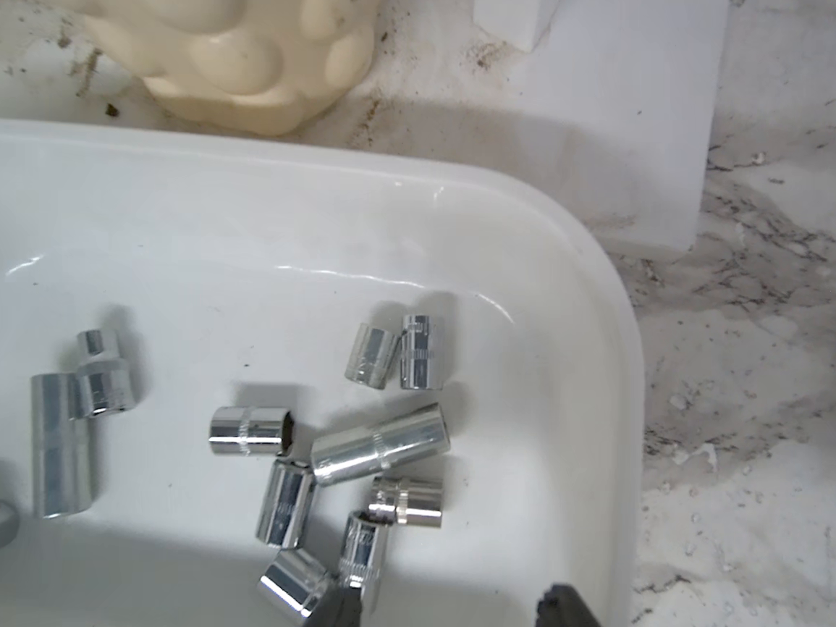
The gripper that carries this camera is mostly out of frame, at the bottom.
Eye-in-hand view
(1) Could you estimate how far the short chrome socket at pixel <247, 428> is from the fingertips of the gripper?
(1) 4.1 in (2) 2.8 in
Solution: (1) 4.1 in
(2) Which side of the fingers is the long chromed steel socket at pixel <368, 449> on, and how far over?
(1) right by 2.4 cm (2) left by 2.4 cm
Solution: (2) left by 2.4 cm
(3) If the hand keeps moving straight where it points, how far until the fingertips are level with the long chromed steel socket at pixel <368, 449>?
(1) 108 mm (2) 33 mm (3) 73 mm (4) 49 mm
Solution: (3) 73 mm
